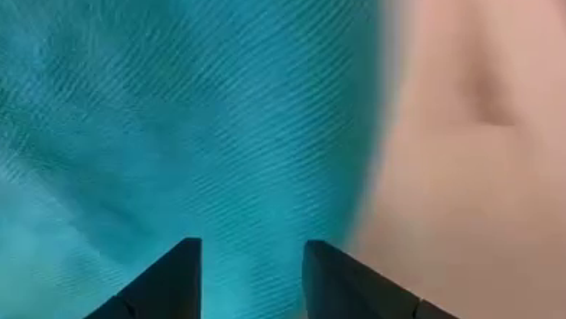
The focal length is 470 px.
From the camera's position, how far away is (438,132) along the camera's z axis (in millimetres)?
235

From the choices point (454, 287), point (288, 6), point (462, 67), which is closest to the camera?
point (288, 6)

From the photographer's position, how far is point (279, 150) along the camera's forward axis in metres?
0.118

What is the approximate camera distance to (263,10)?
9.9cm

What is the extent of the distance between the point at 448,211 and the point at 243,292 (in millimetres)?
104

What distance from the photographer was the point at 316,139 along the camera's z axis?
0.115m

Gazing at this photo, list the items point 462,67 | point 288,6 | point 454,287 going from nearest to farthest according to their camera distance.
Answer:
point 288,6 < point 454,287 < point 462,67

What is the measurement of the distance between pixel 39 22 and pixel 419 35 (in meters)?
0.215

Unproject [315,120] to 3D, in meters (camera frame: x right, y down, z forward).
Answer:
(0.007, -0.009, 0.111)

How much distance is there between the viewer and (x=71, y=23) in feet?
0.358

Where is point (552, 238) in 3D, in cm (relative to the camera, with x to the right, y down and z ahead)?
(10.5, 3.2, 19.7)

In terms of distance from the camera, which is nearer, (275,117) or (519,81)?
(275,117)

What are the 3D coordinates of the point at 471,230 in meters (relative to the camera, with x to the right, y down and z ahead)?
(0.077, 0.030, 0.204)

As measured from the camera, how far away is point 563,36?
0.256m

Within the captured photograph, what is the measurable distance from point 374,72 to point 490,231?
4.85 inches

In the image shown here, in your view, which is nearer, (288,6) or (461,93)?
(288,6)

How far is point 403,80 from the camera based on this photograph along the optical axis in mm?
257

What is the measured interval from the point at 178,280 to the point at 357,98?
0.059 m

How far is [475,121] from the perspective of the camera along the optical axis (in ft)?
0.770

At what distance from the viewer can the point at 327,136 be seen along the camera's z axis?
11.4cm

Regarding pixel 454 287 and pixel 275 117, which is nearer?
pixel 275 117

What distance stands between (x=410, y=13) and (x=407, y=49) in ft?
0.098
